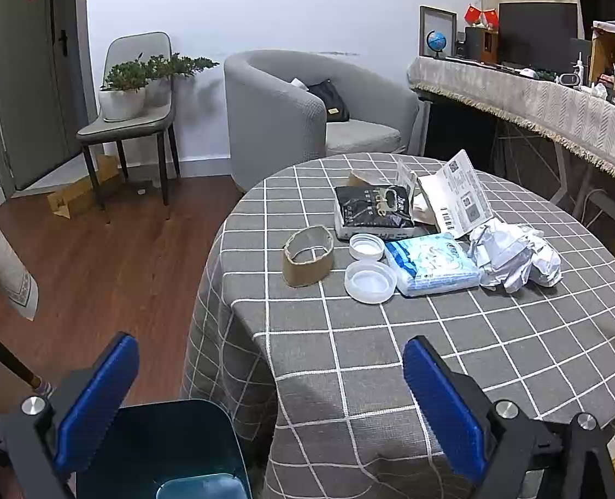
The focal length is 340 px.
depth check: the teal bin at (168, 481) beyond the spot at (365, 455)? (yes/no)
yes
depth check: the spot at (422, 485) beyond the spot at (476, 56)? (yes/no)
no
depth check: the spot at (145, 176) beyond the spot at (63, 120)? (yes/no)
no
